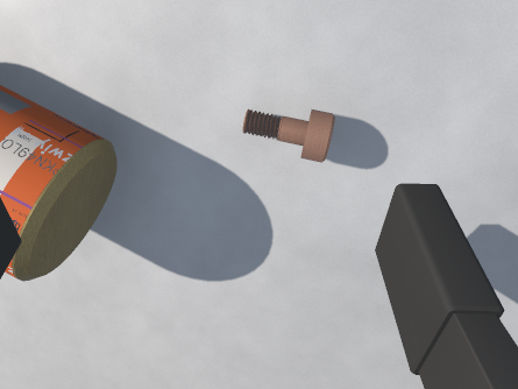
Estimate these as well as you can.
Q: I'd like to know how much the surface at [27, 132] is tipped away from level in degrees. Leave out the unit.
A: 70
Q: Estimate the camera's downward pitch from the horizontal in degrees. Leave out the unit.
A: 65
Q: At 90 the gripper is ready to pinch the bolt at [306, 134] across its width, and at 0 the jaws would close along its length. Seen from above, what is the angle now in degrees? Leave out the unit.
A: 8
